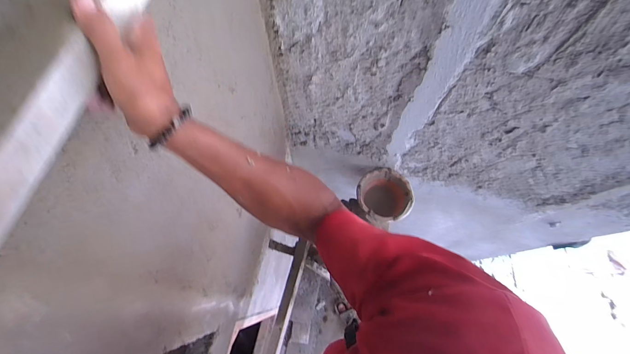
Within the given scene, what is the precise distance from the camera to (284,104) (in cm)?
117.6

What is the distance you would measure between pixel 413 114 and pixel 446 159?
406mm

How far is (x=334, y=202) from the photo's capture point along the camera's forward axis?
40.0 cm

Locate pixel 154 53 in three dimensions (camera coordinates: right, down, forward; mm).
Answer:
(-149, -114, 279)

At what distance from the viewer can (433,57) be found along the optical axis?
789mm

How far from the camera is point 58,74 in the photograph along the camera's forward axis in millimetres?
239

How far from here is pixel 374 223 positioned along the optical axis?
140.1 centimetres

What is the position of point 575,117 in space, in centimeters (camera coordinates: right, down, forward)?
(78.6, -17.8, 90.9)

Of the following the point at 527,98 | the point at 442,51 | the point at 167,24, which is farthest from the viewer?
the point at 527,98

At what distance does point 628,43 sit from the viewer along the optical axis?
666 millimetres

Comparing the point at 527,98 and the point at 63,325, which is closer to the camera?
the point at 63,325

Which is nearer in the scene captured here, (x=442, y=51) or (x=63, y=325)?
(x=63, y=325)

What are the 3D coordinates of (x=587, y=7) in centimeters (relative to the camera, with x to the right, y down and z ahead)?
(55.6, -34.6, 61.5)

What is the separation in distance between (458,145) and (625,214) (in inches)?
42.48

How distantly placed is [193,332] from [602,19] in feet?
3.934

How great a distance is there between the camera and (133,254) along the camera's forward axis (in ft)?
1.566

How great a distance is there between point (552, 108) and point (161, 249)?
3.603 feet

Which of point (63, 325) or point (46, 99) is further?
point (63, 325)

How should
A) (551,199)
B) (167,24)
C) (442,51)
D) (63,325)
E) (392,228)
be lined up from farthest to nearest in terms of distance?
(392,228) → (551,199) → (442,51) → (167,24) → (63,325)

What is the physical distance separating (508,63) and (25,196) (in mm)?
943

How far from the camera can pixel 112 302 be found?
45.5cm

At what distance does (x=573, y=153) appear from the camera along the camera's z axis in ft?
3.637

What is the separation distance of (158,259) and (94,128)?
0.289 metres
